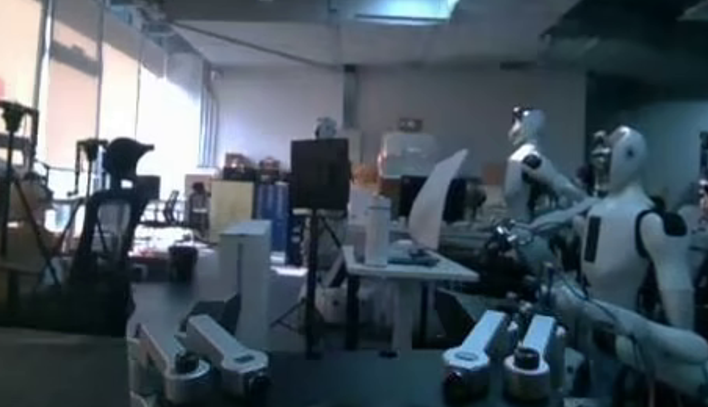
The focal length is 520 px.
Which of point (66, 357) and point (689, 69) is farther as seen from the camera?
point (689, 69)

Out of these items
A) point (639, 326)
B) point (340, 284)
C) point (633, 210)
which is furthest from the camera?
point (340, 284)

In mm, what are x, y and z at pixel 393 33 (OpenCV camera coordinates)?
(543, -2368, 7136)

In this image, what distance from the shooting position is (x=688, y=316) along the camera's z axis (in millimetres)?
1583

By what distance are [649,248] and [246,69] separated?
289.38 inches

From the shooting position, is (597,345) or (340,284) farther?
(340,284)

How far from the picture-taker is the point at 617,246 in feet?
5.770

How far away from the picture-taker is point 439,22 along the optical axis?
6645 millimetres

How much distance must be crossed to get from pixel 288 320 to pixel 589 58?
624.6cm

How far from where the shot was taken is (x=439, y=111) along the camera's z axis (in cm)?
819.6

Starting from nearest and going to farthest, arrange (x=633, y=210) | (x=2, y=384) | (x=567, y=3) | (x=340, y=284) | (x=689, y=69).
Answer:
(x=2, y=384) → (x=633, y=210) → (x=340, y=284) → (x=567, y=3) → (x=689, y=69)

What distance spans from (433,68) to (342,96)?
1.493 m

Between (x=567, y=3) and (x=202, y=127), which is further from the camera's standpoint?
(x=202, y=127)

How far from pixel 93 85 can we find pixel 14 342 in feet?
23.092

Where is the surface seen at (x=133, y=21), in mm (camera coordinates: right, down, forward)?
(-3364, -2784, 7494)

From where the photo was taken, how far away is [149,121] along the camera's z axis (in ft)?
25.537

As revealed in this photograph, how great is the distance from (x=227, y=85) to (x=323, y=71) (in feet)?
5.115

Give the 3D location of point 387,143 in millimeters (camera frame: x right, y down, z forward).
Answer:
(462, -865, 7379)

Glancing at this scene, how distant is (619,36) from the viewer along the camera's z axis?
7.099 metres

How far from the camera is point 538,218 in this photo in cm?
274.8

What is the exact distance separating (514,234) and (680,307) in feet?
3.658

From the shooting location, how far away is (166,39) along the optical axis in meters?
7.823

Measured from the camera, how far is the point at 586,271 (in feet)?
6.109
